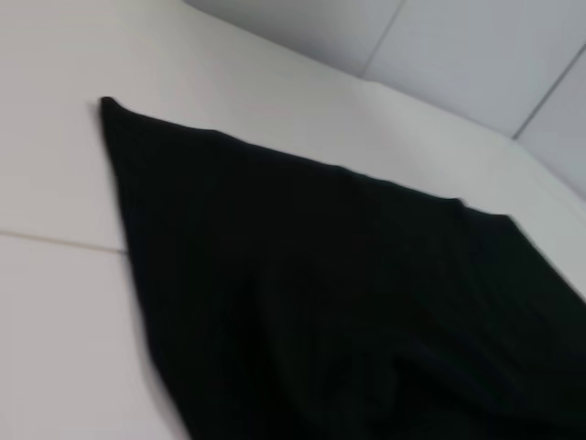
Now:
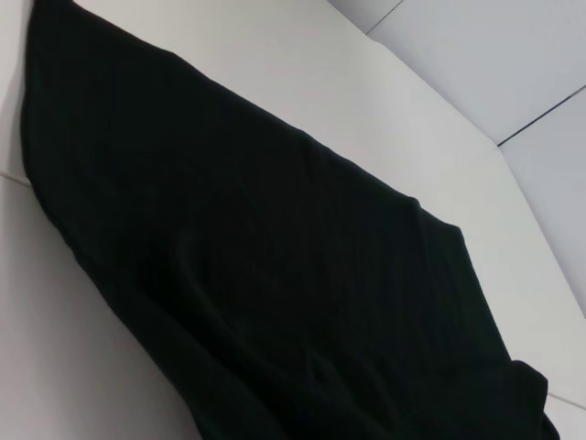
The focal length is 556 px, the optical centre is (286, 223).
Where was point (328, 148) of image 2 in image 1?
[364, 174]
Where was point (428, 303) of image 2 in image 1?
[503, 284]
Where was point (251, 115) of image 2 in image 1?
[292, 163]
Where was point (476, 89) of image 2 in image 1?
[475, 95]
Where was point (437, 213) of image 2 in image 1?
[480, 207]
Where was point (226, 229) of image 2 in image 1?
[307, 256]
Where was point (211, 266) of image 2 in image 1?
[306, 286]
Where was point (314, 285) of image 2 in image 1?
[397, 286]
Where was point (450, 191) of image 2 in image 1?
[485, 187]
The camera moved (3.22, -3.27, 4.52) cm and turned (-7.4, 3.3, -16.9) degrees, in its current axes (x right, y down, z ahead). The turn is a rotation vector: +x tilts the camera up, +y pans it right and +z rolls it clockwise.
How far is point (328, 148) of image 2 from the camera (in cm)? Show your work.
Match in image 1: (364, 174)
Lens distortion: small
Without the rotation = (364, 174) rotated by (7.4, -3.3, 16.9) degrees = (355, 123)
Shift in x = 355 − 328 = 27 px
Pixels from centre = 355 − 286 = 69 px
Depth = (focal length × move right − pixels from centre × move ahead) / shift = (556 × 3.22 − 69 × 4.52) / 27 = (1790.32 − 311.88) / 27 = 1478.44 / 27 = 54.8 cm
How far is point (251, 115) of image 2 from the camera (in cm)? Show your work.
Match in image 1: (292, 163)
Lens distortion: small
Without the rotation = (292, 163) rotated by (7.4, -3.3, 16.9) degrees = (288, 90)
Shift in x = 288 − 251 = 37 px
Pixels from centre = 288 − 286 = 2 px
Depth = (focal length × move right − pixels from centre × move ahead) / shift = (556 × 3.22 − 2 × 4.52) / 37 = (1790.32 − 9.04) / 37 = 1781.28 / 37 = 48.1 cm
